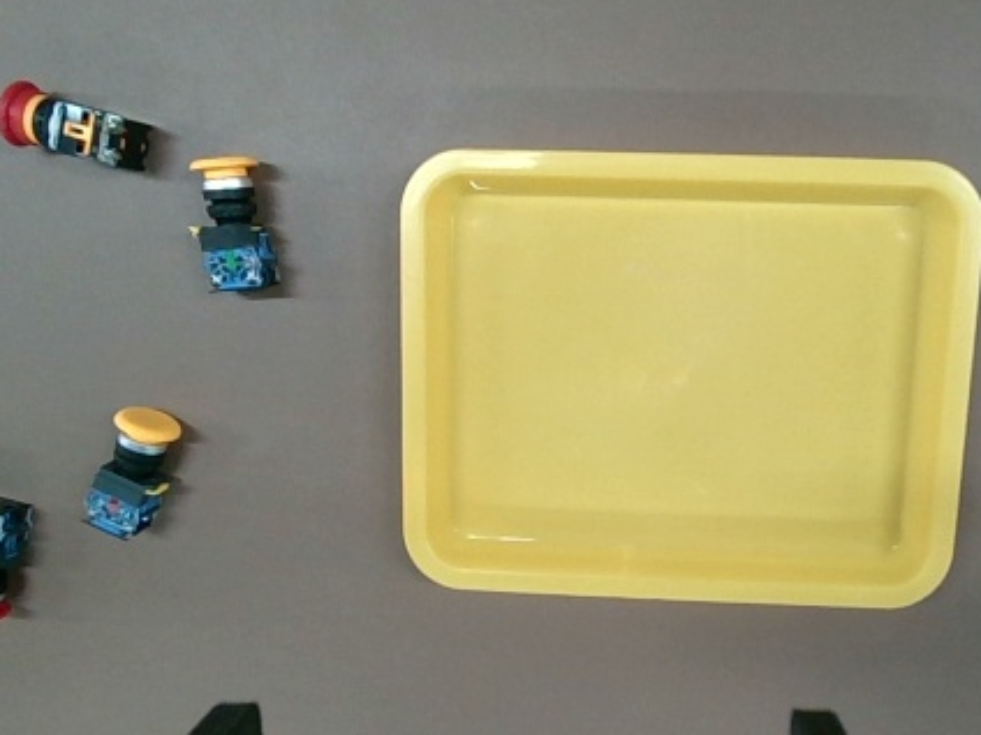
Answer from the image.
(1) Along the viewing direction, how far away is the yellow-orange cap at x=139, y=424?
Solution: 558 mm
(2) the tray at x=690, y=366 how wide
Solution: 330 mm
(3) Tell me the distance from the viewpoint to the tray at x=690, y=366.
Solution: 551 mm
